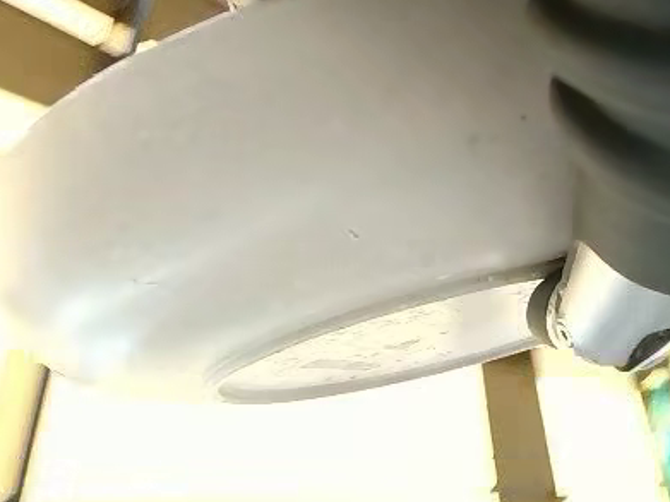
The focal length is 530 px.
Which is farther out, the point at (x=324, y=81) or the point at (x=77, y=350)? The point at (x=77, y=350)
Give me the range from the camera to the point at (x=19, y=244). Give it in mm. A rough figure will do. 118 millimetres
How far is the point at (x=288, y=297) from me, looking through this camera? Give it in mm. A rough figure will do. 98 millimetres
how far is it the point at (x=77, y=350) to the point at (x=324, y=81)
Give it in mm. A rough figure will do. 78 millimetres
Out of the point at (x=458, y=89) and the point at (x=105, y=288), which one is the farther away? The point at (x=105, y=288)
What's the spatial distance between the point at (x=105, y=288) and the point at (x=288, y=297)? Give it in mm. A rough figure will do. 37 millimetres
